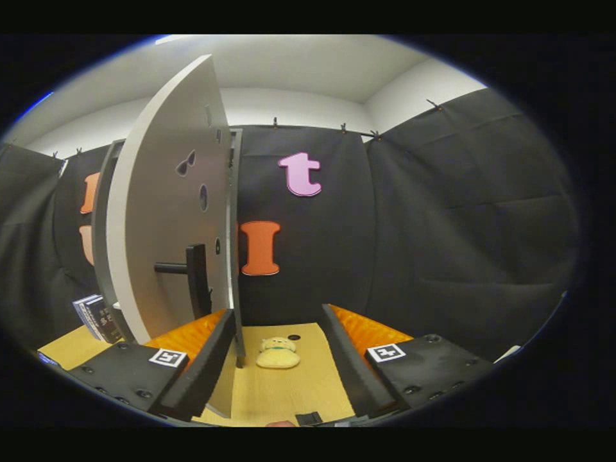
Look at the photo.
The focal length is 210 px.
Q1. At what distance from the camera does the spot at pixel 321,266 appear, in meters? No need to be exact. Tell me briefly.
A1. The depth of the spot at pixel 321,266 is 0.86 meters.

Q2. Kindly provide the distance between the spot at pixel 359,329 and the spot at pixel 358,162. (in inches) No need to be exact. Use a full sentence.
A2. The spot at pixel 358,162 lies at a distance from the spot at pixel 359,329 of about 35 inches.

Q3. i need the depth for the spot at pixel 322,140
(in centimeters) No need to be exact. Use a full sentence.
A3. The spot at pixel 322,140 is at a depth of 87 centimeters.

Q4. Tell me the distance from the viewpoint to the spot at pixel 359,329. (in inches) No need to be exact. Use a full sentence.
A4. The distance from the camera to the spot at pixel 359,329 is 4 inches.

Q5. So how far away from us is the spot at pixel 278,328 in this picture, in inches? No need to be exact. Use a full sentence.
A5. The spot at pixel 278,328 has a depth from the camera of 32 inches.

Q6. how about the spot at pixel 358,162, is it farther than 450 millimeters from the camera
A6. Yes

